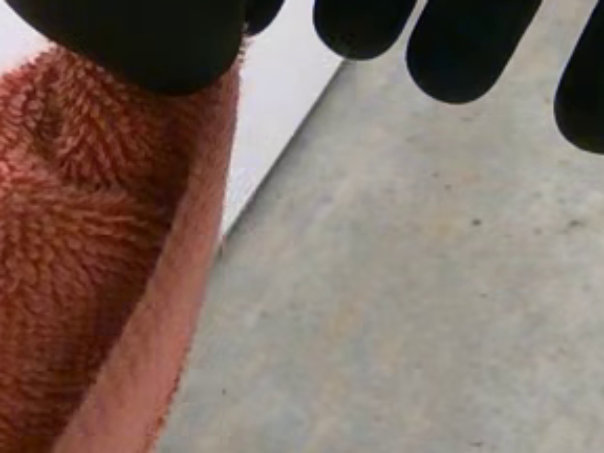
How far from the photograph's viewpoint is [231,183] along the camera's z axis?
1.01 meters

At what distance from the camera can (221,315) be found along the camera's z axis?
97.7 centimetres

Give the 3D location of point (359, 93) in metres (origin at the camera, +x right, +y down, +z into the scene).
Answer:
(0.075, -0.172, 1.051)

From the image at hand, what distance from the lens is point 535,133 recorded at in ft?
2.88

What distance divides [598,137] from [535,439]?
639 millimetres

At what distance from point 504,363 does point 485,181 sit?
0.681ft

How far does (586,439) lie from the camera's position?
695 mm

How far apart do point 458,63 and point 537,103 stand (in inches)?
31.58

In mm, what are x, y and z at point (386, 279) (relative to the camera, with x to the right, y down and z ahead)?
(90, 55, 881)

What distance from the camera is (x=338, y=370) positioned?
2.805ft

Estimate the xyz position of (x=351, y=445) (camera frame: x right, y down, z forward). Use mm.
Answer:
(48, 204, 805)

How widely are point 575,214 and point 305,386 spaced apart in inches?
12.68

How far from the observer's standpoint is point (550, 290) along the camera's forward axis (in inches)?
30.66

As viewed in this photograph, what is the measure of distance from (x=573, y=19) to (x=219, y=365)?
1.858ft

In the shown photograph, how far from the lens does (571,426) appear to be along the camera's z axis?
707mm

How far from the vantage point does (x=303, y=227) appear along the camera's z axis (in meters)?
0.98

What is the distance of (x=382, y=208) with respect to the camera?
93.4 centimetres

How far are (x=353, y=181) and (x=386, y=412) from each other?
0.944 ft
